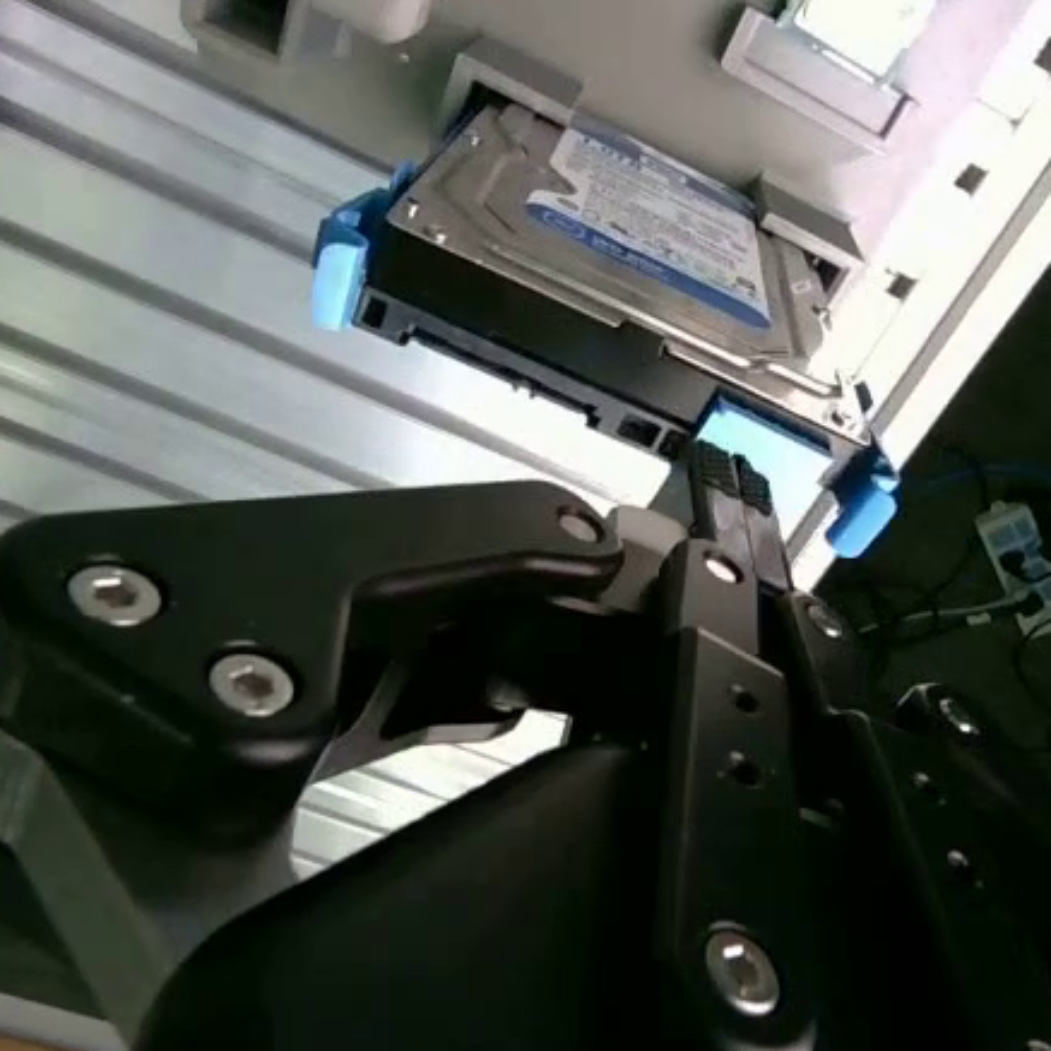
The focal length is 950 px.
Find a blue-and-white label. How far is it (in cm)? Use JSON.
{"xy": [650, 215], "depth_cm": 23.3}
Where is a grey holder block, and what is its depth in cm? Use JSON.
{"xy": [773, 58], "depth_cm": 27.1}
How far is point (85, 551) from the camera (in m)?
0.074
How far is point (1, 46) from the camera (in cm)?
29.0
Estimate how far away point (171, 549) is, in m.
0.079
